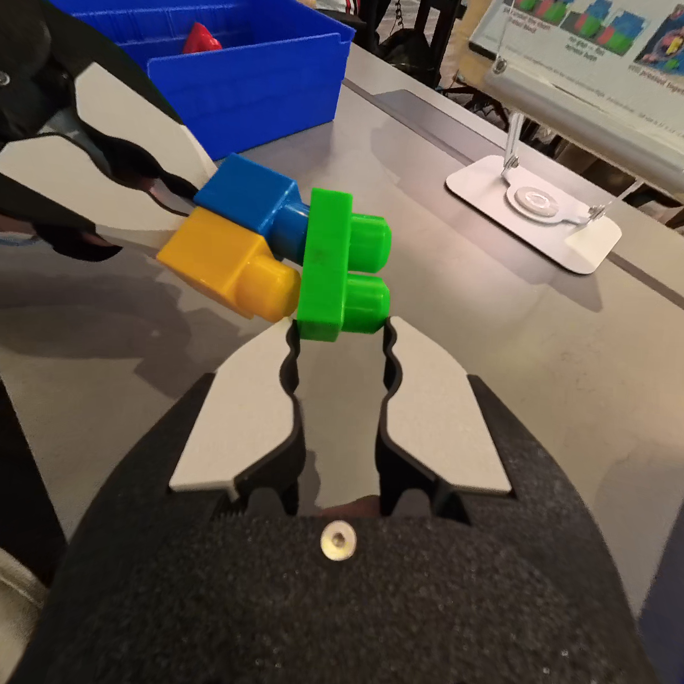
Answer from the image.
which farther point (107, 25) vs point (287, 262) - Point (107, 25).
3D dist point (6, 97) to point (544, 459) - 0.230m.
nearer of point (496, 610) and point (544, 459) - Point (496, 610).
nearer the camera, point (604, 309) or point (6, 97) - Point (6, 97).
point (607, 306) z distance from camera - 0.329m.
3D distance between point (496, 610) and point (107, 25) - 0.604m.
